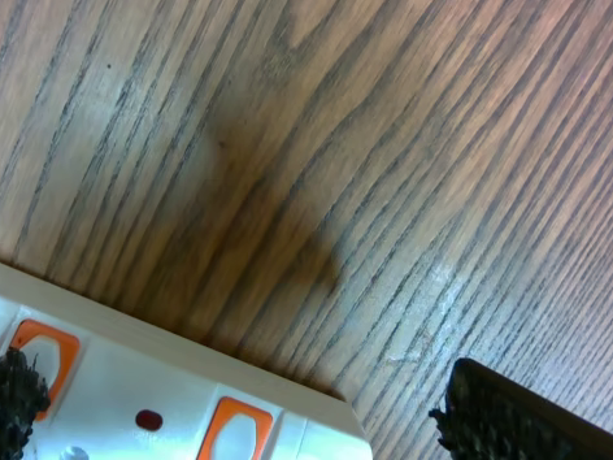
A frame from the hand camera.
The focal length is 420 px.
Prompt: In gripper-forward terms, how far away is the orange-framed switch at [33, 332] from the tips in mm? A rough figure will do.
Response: Approx. 12 millimeters.

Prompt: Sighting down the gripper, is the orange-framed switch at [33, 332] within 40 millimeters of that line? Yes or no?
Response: No.

